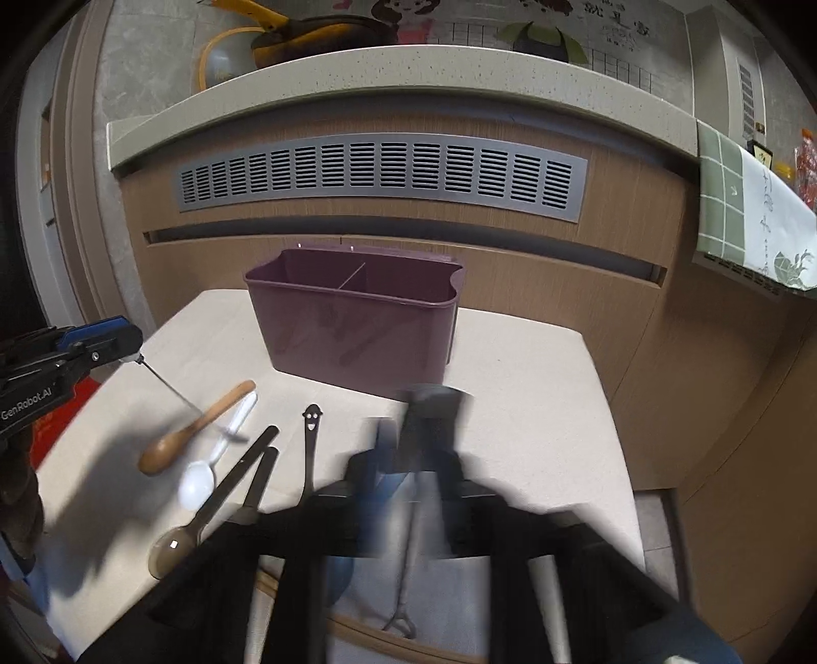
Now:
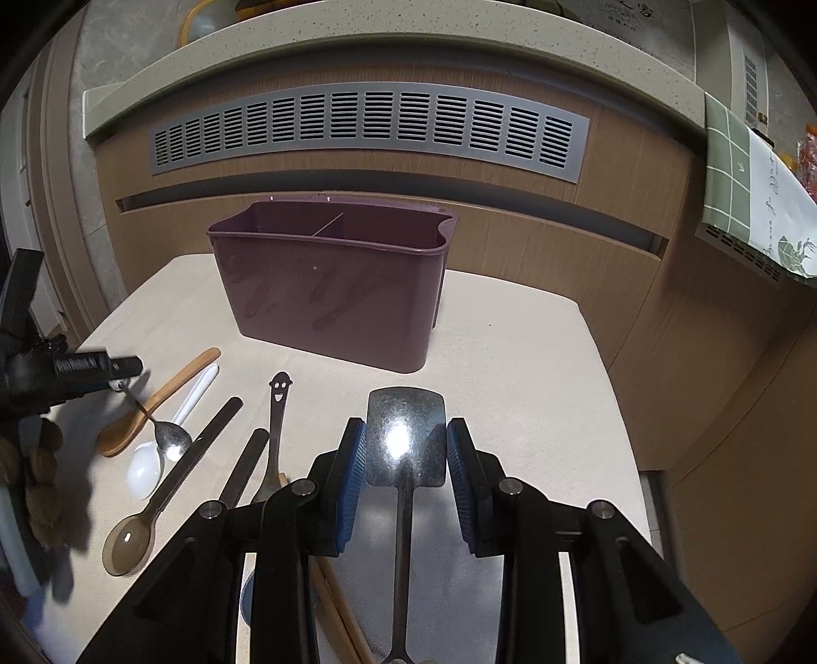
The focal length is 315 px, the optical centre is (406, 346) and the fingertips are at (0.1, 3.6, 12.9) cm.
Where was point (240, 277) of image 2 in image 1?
[273, 318]
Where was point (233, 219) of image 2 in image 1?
[266, 267]
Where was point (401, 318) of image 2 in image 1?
[418, 360]
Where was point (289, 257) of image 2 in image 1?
[317, 304]
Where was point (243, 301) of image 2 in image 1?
[275, 338]
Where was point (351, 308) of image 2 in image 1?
[374, 349]
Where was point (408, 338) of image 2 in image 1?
[425, 376]
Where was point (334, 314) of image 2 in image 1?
[358, 351]
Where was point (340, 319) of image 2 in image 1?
[363, 356]
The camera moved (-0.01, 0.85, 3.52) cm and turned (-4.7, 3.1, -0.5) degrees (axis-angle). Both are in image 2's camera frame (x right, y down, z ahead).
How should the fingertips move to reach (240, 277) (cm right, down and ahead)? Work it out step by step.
Match in image 1: (273, 318)
Lens distortion: too large to triangulate
Depth by eye ≈ 21.9 cm
Right of the camera ≈ -13.1 cm
Down from the camera ≈ -5.4 cm
Offset = (right, down, depth) − fingertips = (-13.1, -5.4, 21.9) − (0.1, 3.6, 12.9) = (-13.2, -9.0, 9.0) cm
If I closed now, would that point be between the fingertips? no
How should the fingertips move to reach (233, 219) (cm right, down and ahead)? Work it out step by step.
Match in image 1: (266, 267)
Lens distortion: too large to triangulate
Depth by eye ≈ 22.6 cm
Right of the camera ≈ -14.9 cm
Down from the camera ≈ -10.9 cm
Offset = (right, down, depth) − fingertips = (-14.9, -10.9, 22.6) − (0.1, 3.6, 12.9) = (-15.0, -14.5, 9.7) cm
If I closed now, would that point be between the fingertips? no
